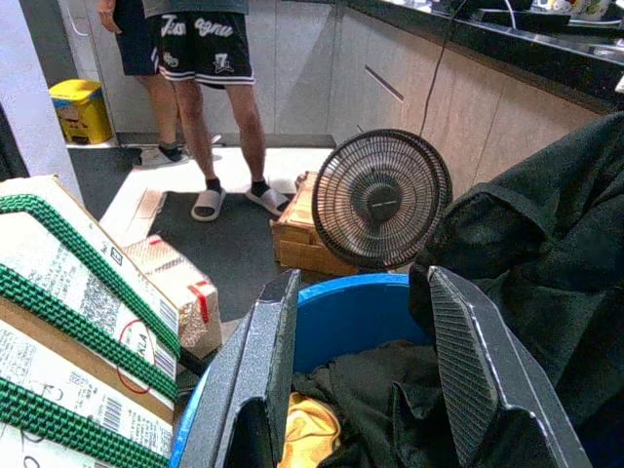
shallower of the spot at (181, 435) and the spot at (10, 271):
spot at (10, 271)
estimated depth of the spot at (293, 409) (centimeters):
32.0
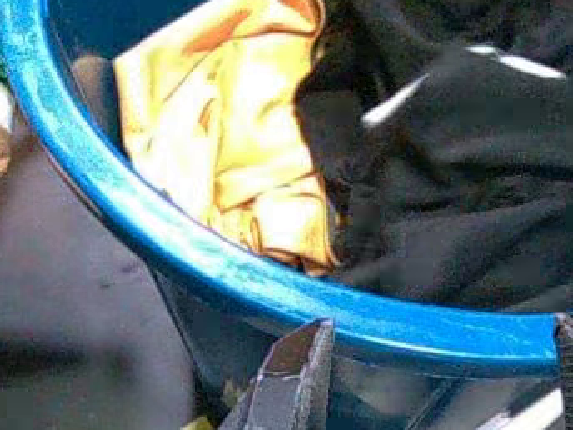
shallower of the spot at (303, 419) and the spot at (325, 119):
spot at (303, 419)
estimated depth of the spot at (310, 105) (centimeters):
31.2
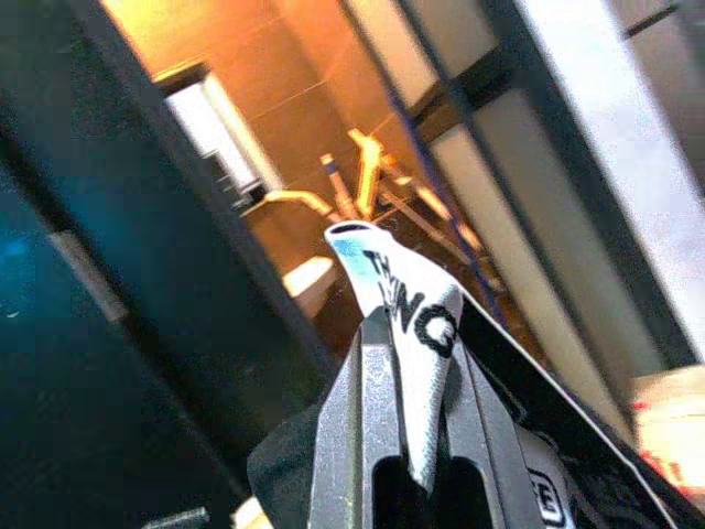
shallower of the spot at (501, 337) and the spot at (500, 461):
spot at (500, 461)
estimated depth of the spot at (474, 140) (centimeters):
85.1
